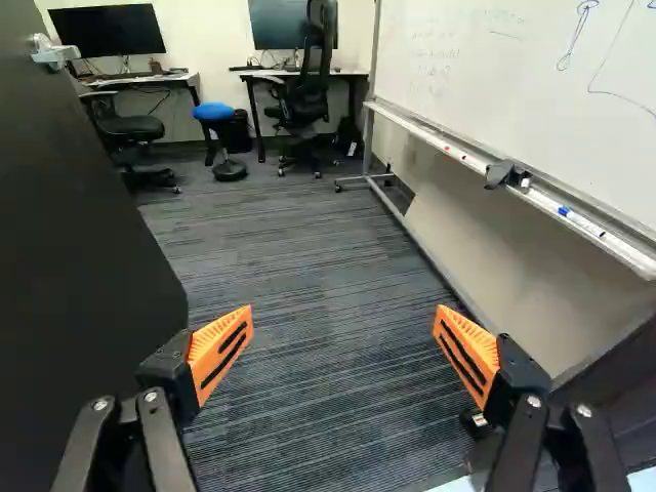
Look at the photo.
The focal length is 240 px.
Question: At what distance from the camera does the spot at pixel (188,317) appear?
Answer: Around 118.0 cm

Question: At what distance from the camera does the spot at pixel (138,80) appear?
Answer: Around 208.9 cm

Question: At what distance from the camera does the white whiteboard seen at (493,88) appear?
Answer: Around 81.6 cm

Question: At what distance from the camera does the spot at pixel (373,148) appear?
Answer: Around 264.3 cm

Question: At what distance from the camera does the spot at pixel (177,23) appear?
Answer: Around 227.4 cm

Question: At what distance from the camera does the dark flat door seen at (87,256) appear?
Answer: Around 54.3 cm

